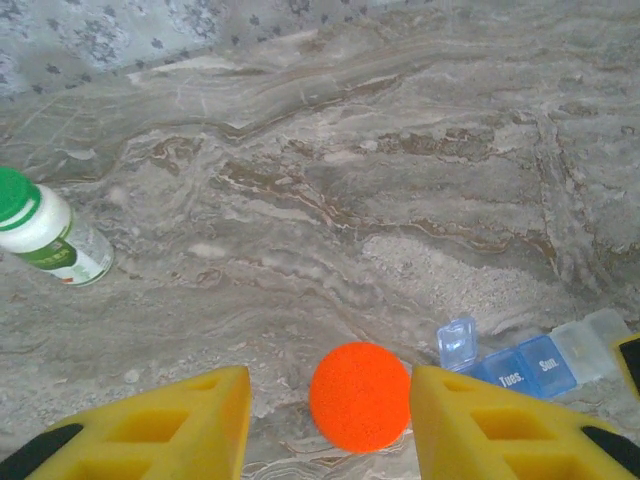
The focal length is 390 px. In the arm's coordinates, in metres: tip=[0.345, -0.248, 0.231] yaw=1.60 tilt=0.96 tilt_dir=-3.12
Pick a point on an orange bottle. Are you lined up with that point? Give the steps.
Orange bottle: at (360, 395)
Going straight down, the gripper lands at: (330, 423)
Gap right in the image ≈ 0.014 m
Gap up in the image ≈ 0.013 m
Image right, in the arm's axes = (cos(yaw), sin(yaw)) = (cos(1.60), sin(1.60)) = (-0.029, 1.000)
Image up, in the arm's axes = (-sin(yaw), cos(yaw)) = (-1.000, -0.029)
Move = gap right × image right + gap up × image up = 0.014 × (-0.029, 1.000) + 0.013 × (-1.000, -0.029) = (-0.013, 0.014) m
Target = tip + move = (0.345, -0.248) + (-0.013, 0.014) = (0.332, -0.234) m
Distance to move = √((-0.013)² + 0.014²) = 0.019 m
Lined up (within 0.02 m)? 0.019 < 0.02, so yes
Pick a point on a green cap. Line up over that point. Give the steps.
Green cap: at (16, 196)
Going straight down, the gripper lands at: (330, 423)
Gap right in the image ≈ -0.198 m
Gap up in the image ≈ 0.130 m
Image right, in the arm's axes = (cos(yaw), sin(yaw)) = (cos(1.60), sin(1.60)) = (-0.029, 1.000)
Image up, in the arm's axes = (-sin(yaw), cos(yaw)) = (-1.000, -0.029)
Move = gap right × image right + gap up × image up = -0.198 × (-0.029, 1.000) + 0.130 × (-1.000, -0.029) = (-0.124, -0.202) m
Target = tip + move = (0.345, -0.248) + (-0.124, -0.202) = (0.221, -0.450) m
Distance to move = √((-0.124)² + (-0.202)²) = 0.237 m
Lined up before the move (within 0.02 m)? 0.237 ≥ 0.02, so no
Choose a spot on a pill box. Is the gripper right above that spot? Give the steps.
Pill box: at (520, 365)
Going straight down, the gripper lands at: (330, 423)
Gap right in the image ≈ 0.134 m
Gap up in the image ≈ 0.043 m
Image right, in the arm's axes = (cos(yaw), sin(yaw)) = (cos(1.60), sin(1.60)) = (-0.029, 1.000)
Image up, in the arm's axes = (-sin(yaw), cos(yaw)) = (-1.000, -0.029)
Move = gap right × image right + gap up × image up = 0.134 × (-0.029, 1.000) + 0.043 × (-1.000, -0.029) = (-0.047, 0.133) m
Target = tip + move = (0.345, -0.248) + (-0.047, 0.133) = (0.298, -0.115) m
Distance to move = √((-0.047)² + 0.133²) = 0.141 m
Lined up (within 0.02 m)? 0.141 ≥ 0.02, so no
